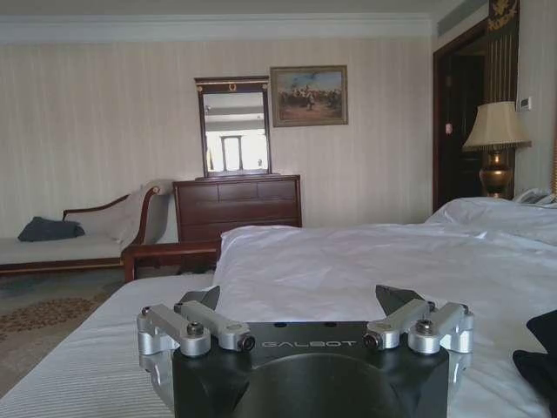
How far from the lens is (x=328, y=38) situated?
11.636 feet

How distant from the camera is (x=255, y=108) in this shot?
11.488ft

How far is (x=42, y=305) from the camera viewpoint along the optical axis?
2.572 meters

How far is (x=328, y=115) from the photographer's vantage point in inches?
142.54

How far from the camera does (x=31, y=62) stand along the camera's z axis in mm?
3270

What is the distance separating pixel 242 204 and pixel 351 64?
1892 millimetres

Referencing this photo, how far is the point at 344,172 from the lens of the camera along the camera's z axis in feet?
12.184

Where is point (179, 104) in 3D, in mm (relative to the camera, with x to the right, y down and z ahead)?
(-1014, -1102, 3457)

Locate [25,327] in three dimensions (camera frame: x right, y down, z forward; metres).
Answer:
(-1.634, 0.735, 2.188)

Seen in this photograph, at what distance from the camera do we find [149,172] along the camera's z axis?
348.9 cm

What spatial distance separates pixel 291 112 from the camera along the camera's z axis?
3574 mm

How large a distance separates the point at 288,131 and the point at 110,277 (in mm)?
2257

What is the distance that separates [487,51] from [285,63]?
1812 millimetres

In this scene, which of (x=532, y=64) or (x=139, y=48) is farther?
(x=139, y=48)

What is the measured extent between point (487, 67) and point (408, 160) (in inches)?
46.40

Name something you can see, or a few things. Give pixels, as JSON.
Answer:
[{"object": "black fabric", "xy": [541, 356]}]

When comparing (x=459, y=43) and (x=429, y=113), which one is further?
(x=429, y=113)

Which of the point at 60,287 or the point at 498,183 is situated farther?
the point at 60,287
